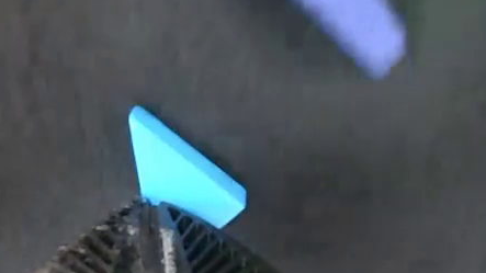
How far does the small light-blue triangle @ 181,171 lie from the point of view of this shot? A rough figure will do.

Roughly 12 cm.

